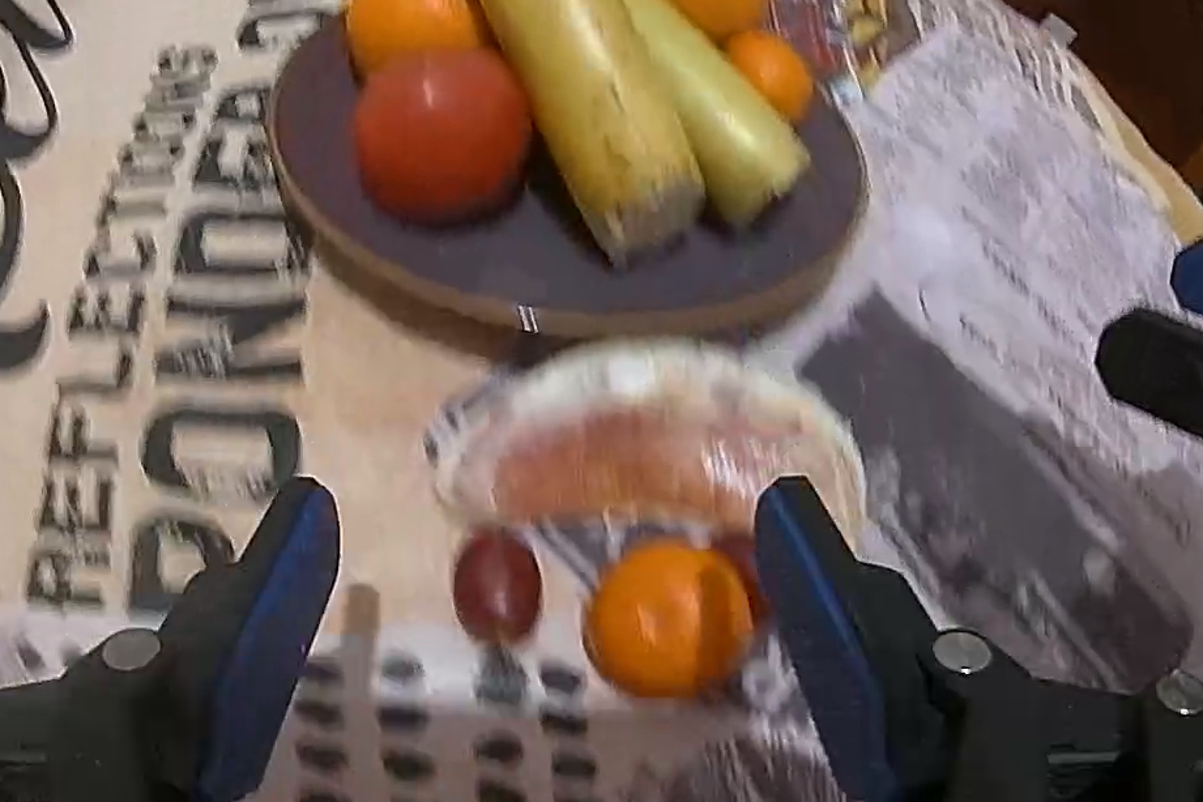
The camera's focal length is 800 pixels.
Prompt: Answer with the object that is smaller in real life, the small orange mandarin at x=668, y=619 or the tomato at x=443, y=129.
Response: small orange mandarin

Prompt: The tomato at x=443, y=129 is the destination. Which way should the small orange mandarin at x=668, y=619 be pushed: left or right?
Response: left

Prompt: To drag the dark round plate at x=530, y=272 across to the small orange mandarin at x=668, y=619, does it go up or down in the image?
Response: down

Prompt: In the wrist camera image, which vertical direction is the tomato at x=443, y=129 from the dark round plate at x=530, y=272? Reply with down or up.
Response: up

